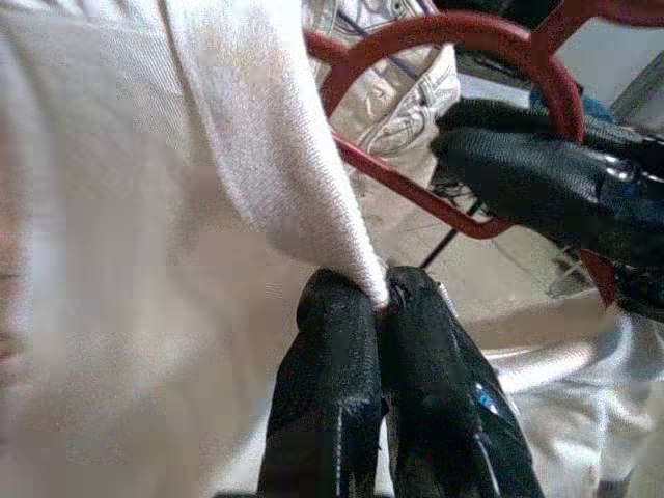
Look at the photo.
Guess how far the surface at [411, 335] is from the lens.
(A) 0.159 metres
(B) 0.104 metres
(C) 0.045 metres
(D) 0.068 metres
D
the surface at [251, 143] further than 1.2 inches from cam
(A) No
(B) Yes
B
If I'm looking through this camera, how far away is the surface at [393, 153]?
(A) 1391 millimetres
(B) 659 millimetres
B
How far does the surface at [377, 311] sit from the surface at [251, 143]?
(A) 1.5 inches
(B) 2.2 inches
A
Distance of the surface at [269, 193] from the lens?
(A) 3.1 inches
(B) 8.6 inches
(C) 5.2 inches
A
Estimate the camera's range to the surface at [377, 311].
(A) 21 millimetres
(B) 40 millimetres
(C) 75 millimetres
C
